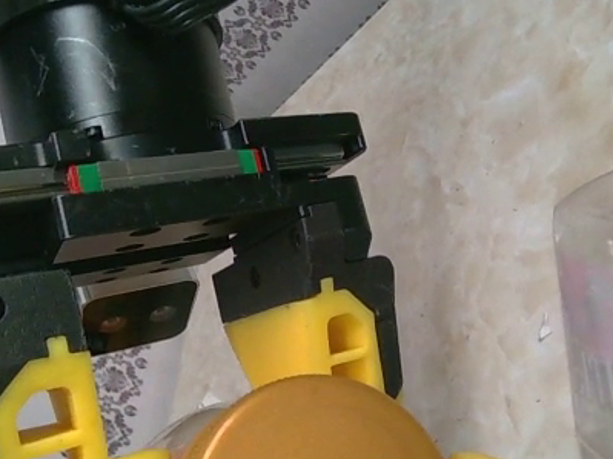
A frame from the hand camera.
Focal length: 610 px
Input: what depth is pixel x=162, y=36 at
Output: Approx. 5.5in.
Input: What's the distance to pixel x=559, y=86 from the camera position?
Output: Approx. 15.6in.
Input: Give the range difference of pixel x=360, y=292 relative to pixel x=69, y=313.
Output: Approx. 1.3in.
Input: What is the distance between the camera and pixel x=105, y=100?
Output: Approx. 5.1in.
Input: Which of pixel x=438, y=115 and pixel x=450, y=252 is at the greater distance from the camera?
Output: Pixel x=438, y=115.
